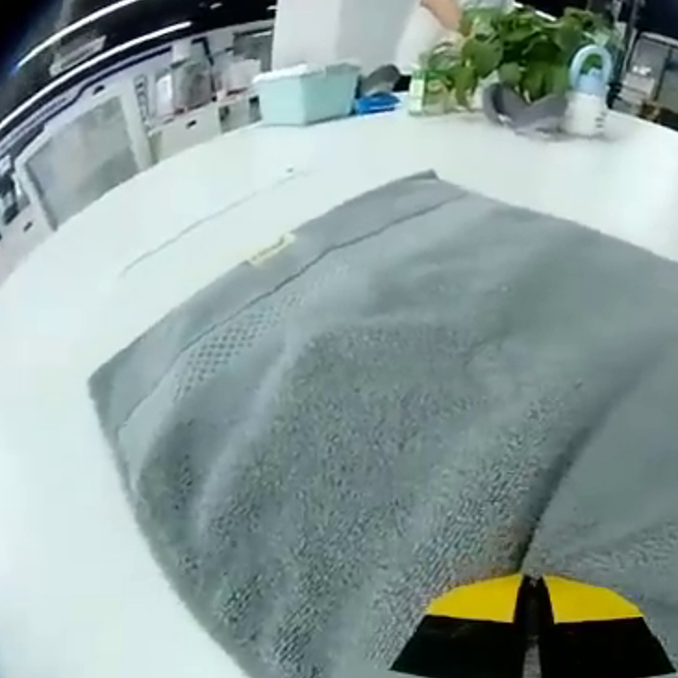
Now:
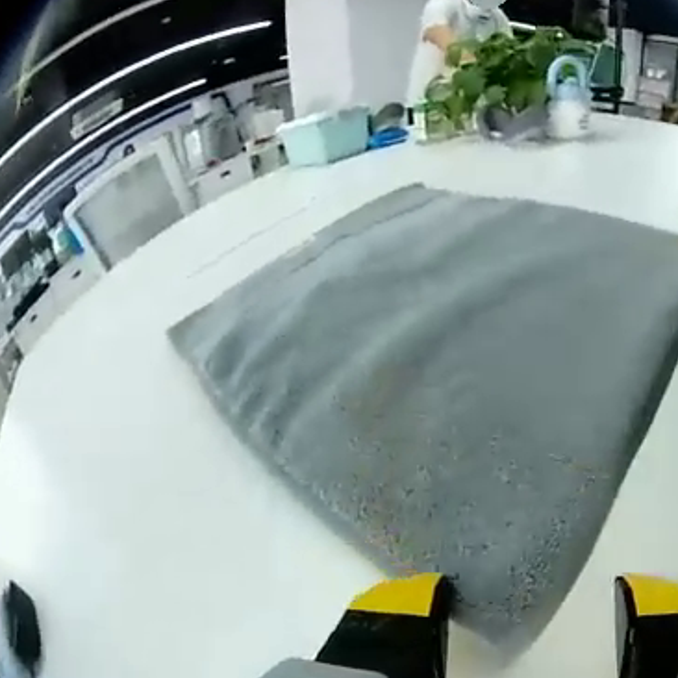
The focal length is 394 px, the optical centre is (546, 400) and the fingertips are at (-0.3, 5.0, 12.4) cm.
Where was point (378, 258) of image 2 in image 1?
[386, 287]
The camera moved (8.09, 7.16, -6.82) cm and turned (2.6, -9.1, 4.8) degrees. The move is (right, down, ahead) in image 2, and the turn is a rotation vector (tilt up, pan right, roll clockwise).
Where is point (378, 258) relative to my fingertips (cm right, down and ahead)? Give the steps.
In image 1: (386, 287)
Lens distortion: too large to triangulate
Depth by eye ≈ 28.4 cm
Right of the camera ≈ -13.6 cm
Down from the camera ≈ -11.5 cm
Offset = (right, down, depth) - fingertips = (-13.6, -11.5, 28.4) - (-0.3, 5.0, 12.4) = (-13.3, -16.5, 16.0) cm
Would the fingertips close on that exact spot? no
